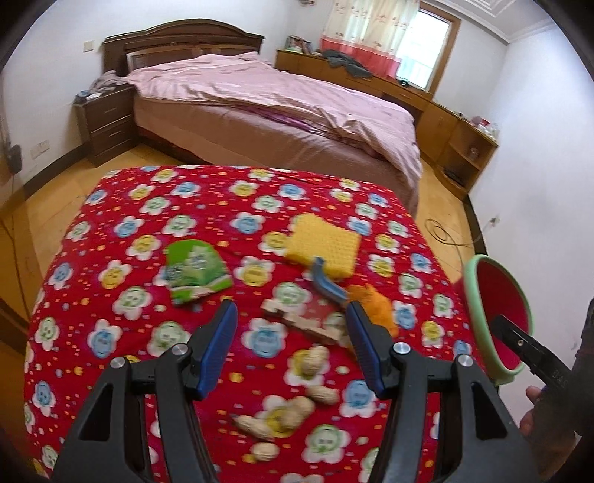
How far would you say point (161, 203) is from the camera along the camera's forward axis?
0.274 metres

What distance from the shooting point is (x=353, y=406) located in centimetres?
16.0

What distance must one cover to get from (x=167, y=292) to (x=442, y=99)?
369.6cm

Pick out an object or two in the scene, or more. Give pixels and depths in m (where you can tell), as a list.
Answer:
- red flowered cloth [111, 223]: 0.232 m
- green wrapper [197, 273]: 0.193 m
- bed [278, 112]: 0.888 m
- yellow brush [327, 245]: 0.264 m
- dark nightstand [104, 123]
- cable [446, 234]

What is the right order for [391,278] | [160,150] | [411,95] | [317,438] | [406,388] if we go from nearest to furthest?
[406,388] < [317,438] < [391,278] < [160,150] < [411,95]

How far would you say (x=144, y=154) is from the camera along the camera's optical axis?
4.198ft

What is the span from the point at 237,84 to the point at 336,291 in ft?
4.724

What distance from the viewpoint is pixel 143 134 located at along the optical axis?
4.152 feet

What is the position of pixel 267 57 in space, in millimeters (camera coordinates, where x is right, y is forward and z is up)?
(-389, 2458, 2727)

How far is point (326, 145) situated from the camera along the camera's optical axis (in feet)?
2.751

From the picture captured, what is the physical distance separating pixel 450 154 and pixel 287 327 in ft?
9.506

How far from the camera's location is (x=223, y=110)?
929 millimetres

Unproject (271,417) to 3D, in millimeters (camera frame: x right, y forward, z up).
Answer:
(-19, 144, -137)

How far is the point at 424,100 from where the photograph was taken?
2140mm

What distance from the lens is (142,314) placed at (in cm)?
17.2

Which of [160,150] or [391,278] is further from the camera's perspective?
[160,150]

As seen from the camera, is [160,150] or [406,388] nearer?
[406,388]

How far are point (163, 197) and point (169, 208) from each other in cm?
3.0
